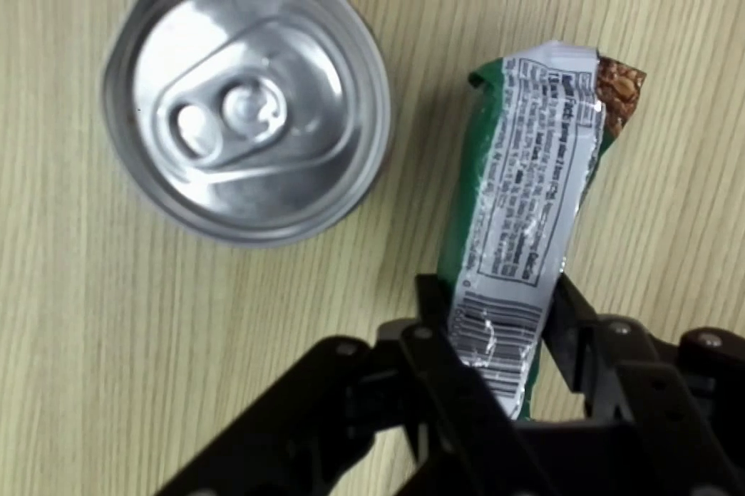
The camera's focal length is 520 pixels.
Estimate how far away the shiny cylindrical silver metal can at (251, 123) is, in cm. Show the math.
Physical size ≈ 5.4 cm
Endpoints: (106, 123), (391, 123)
Size in the image = 391 − 106 = 285 px
Depth = focal length × physical size / size in the image = 520 × 5.4 / 285 = 9.9 cm
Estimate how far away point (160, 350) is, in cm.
22.0
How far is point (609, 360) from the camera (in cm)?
11.1
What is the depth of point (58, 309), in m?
0.213
